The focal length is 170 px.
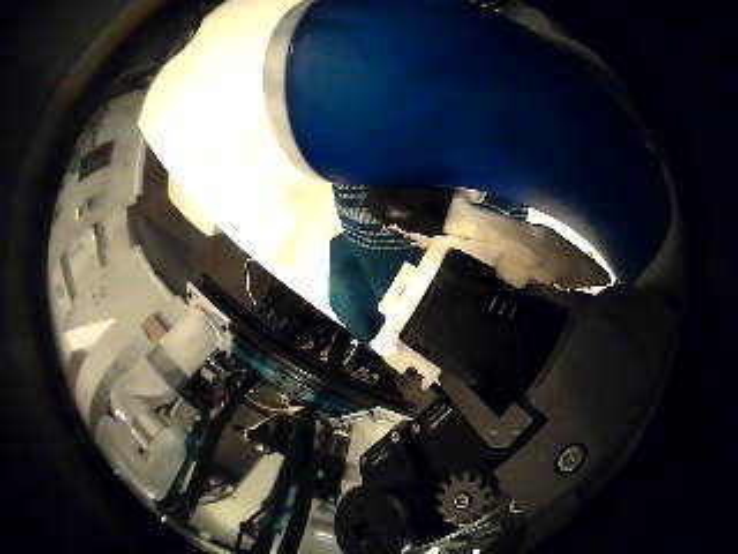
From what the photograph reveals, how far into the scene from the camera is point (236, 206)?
0.796ft

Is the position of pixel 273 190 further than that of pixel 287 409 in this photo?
No

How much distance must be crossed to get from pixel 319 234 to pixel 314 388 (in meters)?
0.323

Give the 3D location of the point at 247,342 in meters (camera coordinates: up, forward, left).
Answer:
(-0.139, 0.294, 0.239)

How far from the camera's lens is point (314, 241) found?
0.243m

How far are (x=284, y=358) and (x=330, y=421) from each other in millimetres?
298

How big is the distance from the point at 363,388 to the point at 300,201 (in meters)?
0.378

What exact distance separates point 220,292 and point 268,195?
0.223 m

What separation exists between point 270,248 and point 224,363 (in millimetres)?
369

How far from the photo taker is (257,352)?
301mm

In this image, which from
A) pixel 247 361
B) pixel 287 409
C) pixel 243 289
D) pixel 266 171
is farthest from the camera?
pixel 243 289

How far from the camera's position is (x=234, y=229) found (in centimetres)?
26.1

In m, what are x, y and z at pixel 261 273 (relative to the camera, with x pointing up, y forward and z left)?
(-0.003, 1.074, 0.712)

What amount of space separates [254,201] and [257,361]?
324 mm

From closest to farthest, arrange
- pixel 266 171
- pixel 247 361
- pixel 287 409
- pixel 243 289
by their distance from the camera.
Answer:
pixel 266 171, pixel 247 361, pixel 287 409, pixel 243 289

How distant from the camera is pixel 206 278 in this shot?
28.2cm

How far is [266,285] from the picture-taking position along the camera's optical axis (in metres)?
1.110

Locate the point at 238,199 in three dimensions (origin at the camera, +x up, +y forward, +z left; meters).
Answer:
(0.122, 0.237, 0.214)

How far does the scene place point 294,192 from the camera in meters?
0.219

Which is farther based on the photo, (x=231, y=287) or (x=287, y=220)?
(x=231, y=287)

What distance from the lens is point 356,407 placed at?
350mm

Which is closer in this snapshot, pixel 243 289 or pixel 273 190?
pixel 273 190

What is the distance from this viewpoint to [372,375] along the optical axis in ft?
1.155
